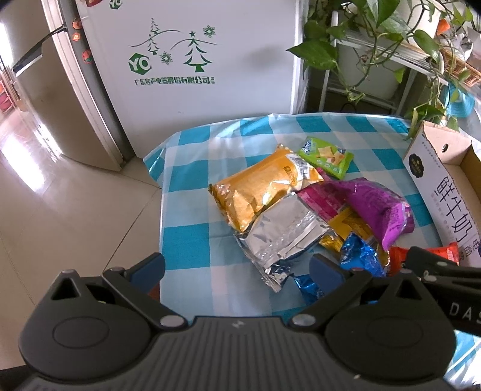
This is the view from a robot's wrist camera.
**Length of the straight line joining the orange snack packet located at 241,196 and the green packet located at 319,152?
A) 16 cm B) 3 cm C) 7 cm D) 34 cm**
A)

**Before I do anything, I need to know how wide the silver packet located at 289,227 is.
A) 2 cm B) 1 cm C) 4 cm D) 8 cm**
D)

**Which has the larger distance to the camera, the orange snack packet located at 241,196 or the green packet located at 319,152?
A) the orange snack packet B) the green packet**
B)

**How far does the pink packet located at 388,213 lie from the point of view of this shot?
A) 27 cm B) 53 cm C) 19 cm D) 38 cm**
C)

